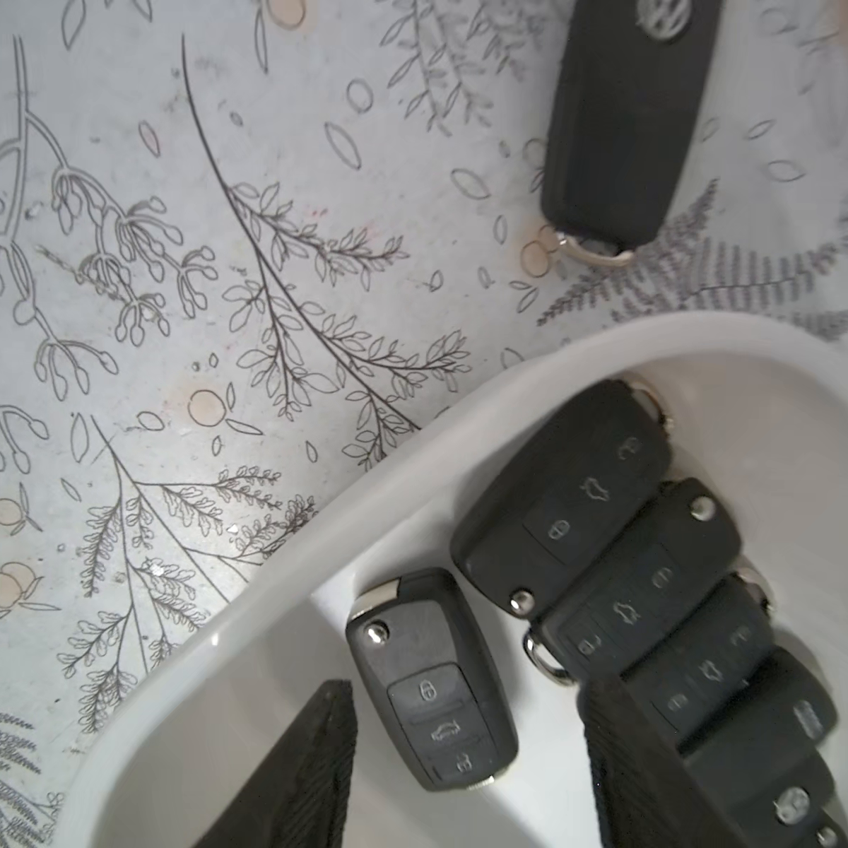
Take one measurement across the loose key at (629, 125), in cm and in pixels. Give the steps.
Real size: about 3.5 cm
Endpoints: (551, 109), (692, 139)
Apparent size = sqrt((692 - 551)^2 + (139 - 109)^2) = 144 px
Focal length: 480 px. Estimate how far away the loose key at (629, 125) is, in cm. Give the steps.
Distance = focal length * real size / apparent size = 480 * 3.5 / 144 = 11.7 cm
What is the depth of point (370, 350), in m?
0.128
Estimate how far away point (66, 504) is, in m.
0.123
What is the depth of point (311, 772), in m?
0.072
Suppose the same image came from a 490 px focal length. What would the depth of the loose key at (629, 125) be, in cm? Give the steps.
Distance = focal length * real size / apparent size = 490 * 3.5 / 144 = 11.9 cm
